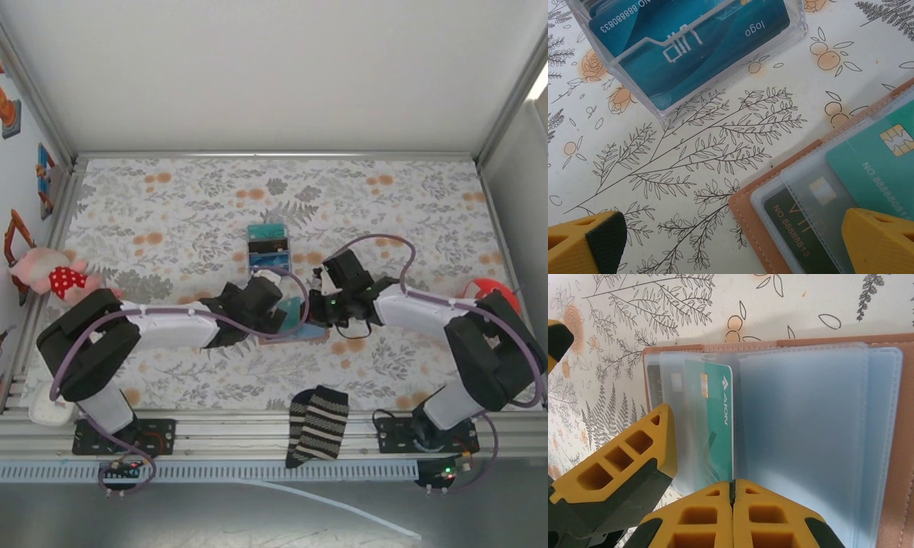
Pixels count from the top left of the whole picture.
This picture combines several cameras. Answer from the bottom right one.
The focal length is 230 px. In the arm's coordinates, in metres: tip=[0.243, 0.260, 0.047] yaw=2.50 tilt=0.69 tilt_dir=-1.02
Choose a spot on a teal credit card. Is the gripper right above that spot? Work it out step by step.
Teal credit card: at (716, 422)
Where the gripper would land: (767, 466)
Gap right in the image ≈ -0.020 m
Gap up in the image ≈ 0.024 m
Image right, in the arm's axes = (cos(yaw), sin(yaw)) = (cos(2.50), sin(2.50)) = (-0.801, 0.598)
Image up, in the arm's axes = (-sin(yaw), cos(yaw)) = (-0.598, -0.801)
Move = gap right × image right + gap up × image up = -0.020 × (-0.801, 0.598) + 0.024 × (-0.598, -0.801) = (0.002, -0.031) m
Target = tip + move = (0.243, 0.260) + (0.002, -0.031) = (0.245, 0.229) m
Length of the move = √(0.002² + (-0.031)²) = 0.031 m
Lined up (within 0.02 m)? 0.031 ≥ 0.02, so no
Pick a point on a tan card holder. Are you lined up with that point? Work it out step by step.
Tan card holder: at (891, 445)
Where the gripper would land: (767, 466)
Gap right in the image ≈ 0.050 m
Gap up in the image ≈ 0.023 m
Image right, in the arm's axes = (cos(yaw), sin(yaw)) = (cos(2.50), sin(2.50)) = (-0.801, 0.598)
Image up, in the arm's axes = (-sin(yaw), cos(yaw)) = (-0.598, -0.801)
Move = gap right × image right + gap up × image up = 0.050 × (-0.801, 0.598) + 0.023 × (-0.598, -0.801) = (-0.054, 0.011) m
Target = tip + move = (0.243, 0.260) + (-0.054, 0.011) = (0.189, 0.271) m
Length of the move = √((-0.054)² + 0.011²) = 0.055 m
Lined up (within 0.02 m)? 0.055 ≥ 0.02, so no
